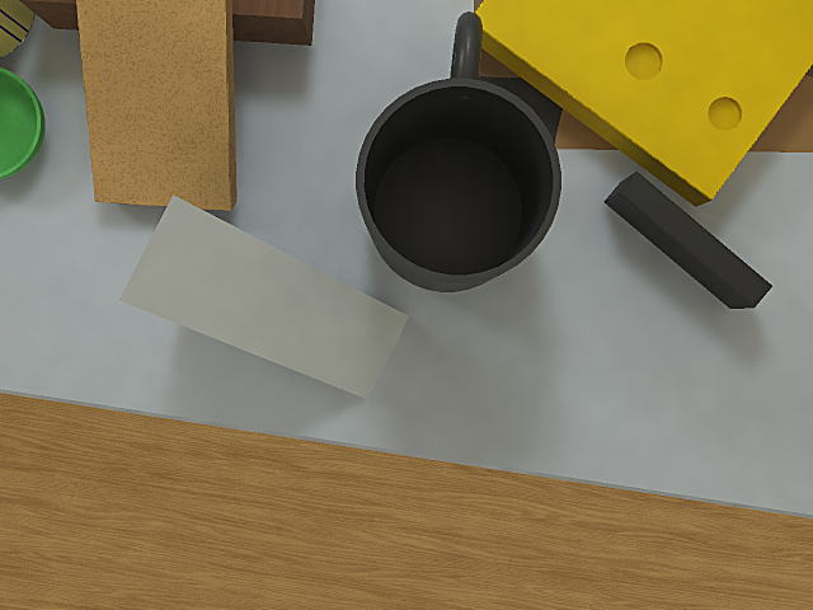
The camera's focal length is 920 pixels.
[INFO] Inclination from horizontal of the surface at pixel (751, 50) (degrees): 0
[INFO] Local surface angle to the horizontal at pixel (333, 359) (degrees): 44
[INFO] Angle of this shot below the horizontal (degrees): 89
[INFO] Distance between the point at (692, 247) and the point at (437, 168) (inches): 5
